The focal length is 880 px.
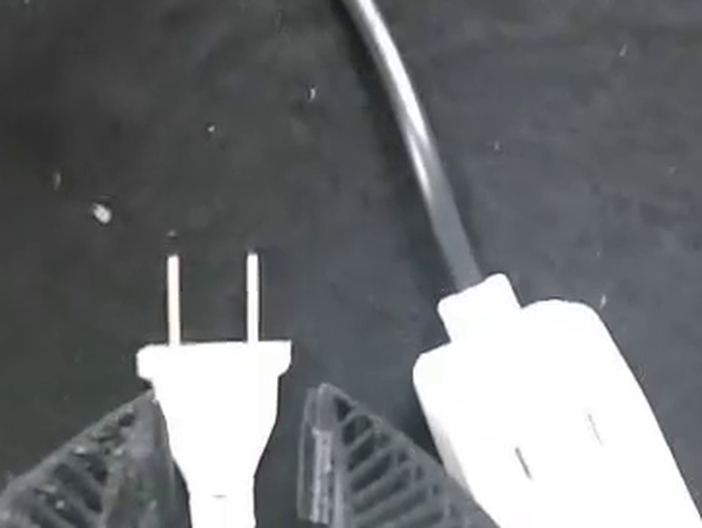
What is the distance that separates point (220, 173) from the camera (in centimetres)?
14.8

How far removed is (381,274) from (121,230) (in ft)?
0.15

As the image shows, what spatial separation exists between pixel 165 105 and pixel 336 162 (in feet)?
0.10

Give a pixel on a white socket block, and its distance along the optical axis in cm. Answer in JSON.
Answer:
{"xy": [569, 461], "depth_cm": 13.4}

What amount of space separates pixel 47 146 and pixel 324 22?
0.05 m

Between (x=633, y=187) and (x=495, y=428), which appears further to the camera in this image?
(x=633, y=187)

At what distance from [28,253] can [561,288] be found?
0.09 m

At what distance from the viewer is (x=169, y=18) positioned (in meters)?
0.15

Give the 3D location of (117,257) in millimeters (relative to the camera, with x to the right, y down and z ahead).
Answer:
(-40, -1, 146)

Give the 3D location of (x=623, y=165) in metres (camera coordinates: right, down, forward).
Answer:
(0.045, -0.016, 0.155)

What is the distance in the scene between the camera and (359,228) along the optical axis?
151 mm

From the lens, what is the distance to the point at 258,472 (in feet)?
0.48

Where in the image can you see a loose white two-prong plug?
(214, 420)

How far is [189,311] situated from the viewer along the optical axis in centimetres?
14.7

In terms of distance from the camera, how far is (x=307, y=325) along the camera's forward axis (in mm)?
149

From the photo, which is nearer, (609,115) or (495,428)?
(495,428)

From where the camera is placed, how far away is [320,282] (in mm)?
150

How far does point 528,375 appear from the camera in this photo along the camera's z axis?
0.14 metres
